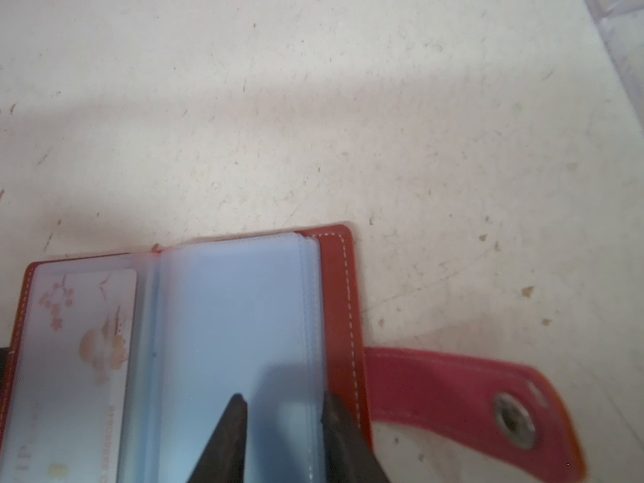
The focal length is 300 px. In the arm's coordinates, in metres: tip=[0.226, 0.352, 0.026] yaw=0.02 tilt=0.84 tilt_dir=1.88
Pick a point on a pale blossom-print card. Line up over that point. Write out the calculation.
Pale blossom-print card: pixel (76, 366)
Going straight down, the gripper lands at: (282, 407)
Error right in the picture ≈ -0.089 m
Error up in the picture ≈ 0.011 m
Picture right, in the arm's axes = (cos(yaw), sin(yaw)) = (cos(0.02), sin(0.02)) = (1.000, 0.020)
Picture up, in the arm's axes = (-sin(yaw), cos(yaw)) = (-0.020, 1.000)
Move = error right × picture right + error up × picture up = -0.089 × (1.000, 0.020) + 0.011 × (-0.020, 1.000) = (-0.089, 0.009) m
New position = tip + move = (0.226, 0.352) + (-0.089, 0.009) = (0.137, 0.361) m
Length of the move = √((-0.089)² + 0.009²) = 0.089 m
Lined up already (within 0.02 m)? 0.089 ≥ 0.02, so no
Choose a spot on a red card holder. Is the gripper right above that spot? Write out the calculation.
Red card holder: pixel (348, 296)
Going straight down, the gripper lands at: (282, 407)
Error right in the picture ≈ 0.024 m
Error up in the picture ≈ 0.033 m
Picture right, in the arm's axes = (cos(yaw), sin(yaw)) = (cos(0.02), sin(0.02)) = (1.000, 0.020)
Picture up, in the arm's axes = (-sin(yaw), cos(yaw)) = (-0.020, 1.000)
Move = error right × picture right + error up × picture up = 0.024 × (1.000, 0.020) + 0.033 × (-0.020, 1.000) = (0.023, 0.033) m
New position = tip + move = (0.226, 0.352) + (0.023, 0.033) = (0.249, 0.385) m
Length of the move = √(0.023² + 0.033²) = 0.040 m
Lined up (within 0.02 m)? 0.040 ≥ 0.02, so no
